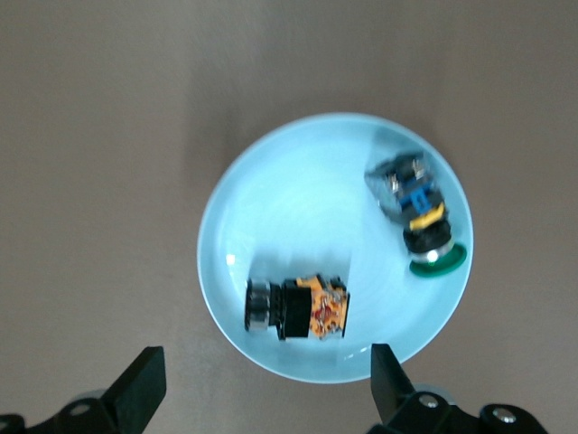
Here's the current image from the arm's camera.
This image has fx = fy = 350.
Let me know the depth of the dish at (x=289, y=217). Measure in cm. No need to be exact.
About 23 cm from the camera.

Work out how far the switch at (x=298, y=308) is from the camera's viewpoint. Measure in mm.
Roughly 216 mm.

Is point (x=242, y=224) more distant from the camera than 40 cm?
no

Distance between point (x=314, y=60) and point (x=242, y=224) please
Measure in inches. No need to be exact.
The distance is about 4 in.

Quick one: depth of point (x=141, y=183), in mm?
Maybe 223 mm.

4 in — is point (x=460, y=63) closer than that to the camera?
no

